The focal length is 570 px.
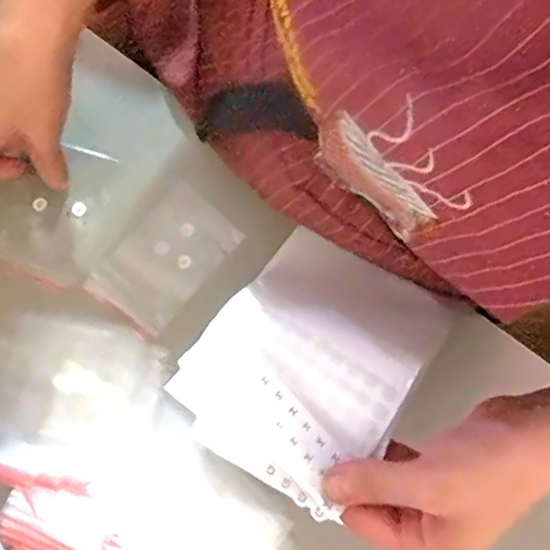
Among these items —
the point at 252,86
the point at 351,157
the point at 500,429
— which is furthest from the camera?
the point at 252,86

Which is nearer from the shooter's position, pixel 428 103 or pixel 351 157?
pixel 428 103

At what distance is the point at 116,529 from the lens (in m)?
0.389

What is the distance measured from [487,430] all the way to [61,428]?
0.911 ft

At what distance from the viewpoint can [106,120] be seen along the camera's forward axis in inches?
17.34

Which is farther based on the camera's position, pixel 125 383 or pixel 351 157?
pixel 125 383

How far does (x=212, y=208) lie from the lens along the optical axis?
0.447 meters

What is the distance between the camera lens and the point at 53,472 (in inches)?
15.64

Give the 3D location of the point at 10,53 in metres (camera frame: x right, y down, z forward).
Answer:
(-0.167, -0.140, 0.348)

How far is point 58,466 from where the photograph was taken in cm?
39.8

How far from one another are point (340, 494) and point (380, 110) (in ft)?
0.688

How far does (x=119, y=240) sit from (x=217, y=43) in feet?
0.544

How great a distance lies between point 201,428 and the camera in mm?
387

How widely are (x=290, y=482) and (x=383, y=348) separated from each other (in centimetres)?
9.9

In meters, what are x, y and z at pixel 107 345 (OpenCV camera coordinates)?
(-0.122, 0.050, 0.421)

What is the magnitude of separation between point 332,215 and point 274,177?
4.5cm

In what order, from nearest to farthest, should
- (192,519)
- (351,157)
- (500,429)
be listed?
(351,157) < (500,429) < (192,519)

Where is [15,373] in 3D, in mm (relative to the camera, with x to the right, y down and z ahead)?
(-185, 70, 414)

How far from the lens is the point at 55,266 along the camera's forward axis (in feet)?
1.418

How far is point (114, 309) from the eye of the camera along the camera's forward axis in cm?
42.9

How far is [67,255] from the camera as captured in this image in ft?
1.426

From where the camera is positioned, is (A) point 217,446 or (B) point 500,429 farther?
(A) point 217,446

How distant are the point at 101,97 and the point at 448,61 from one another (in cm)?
30.5
